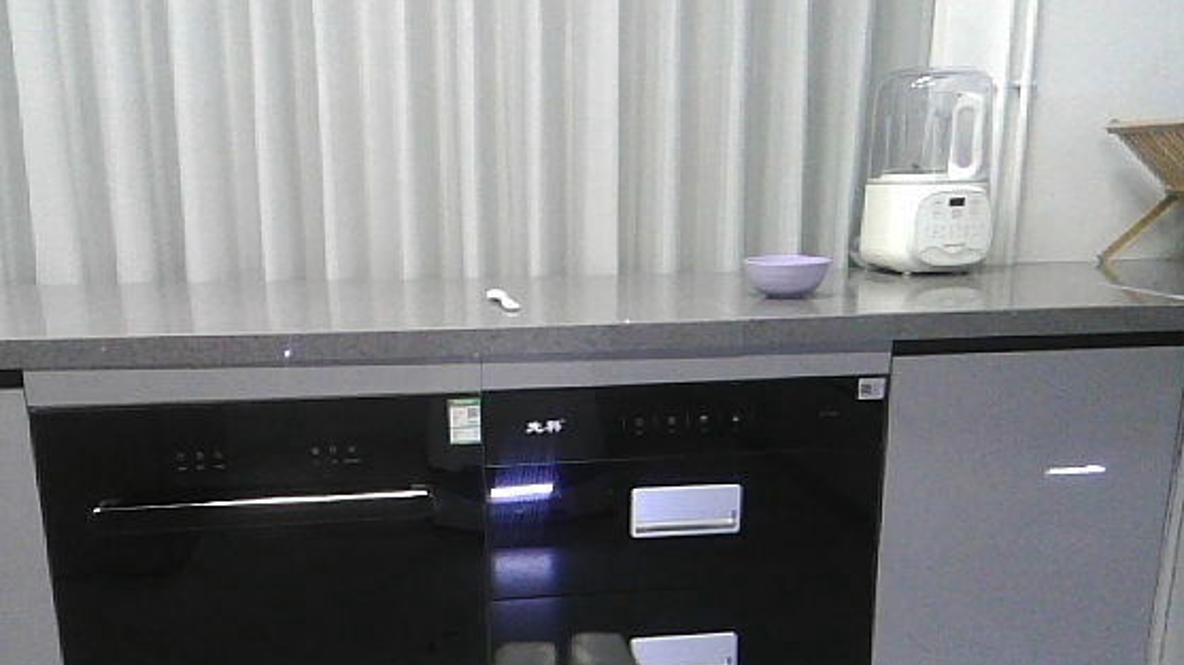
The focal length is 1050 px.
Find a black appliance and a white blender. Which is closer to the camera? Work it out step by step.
Black appliance: pixel (689, 519), depth ≈ 152.8 cm
White blender: pixel (925, 211), depth ≈ 186.9 cm
Depths: 152.8 < 186.9
Answer: black appliance
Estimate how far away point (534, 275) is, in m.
2.03
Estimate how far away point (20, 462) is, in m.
1.37
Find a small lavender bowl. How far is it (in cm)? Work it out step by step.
Pixel: (779, 275)
Endpoints: (749, 276), (823, 276)
Size in the image = 823 - 749 = 74 px
Physical size ≈ 11.1 cm
Distance = focal length × physical size / size in the image = 1050 × 11.1 / 74 = 157.5 cm
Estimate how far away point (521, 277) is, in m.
1.99
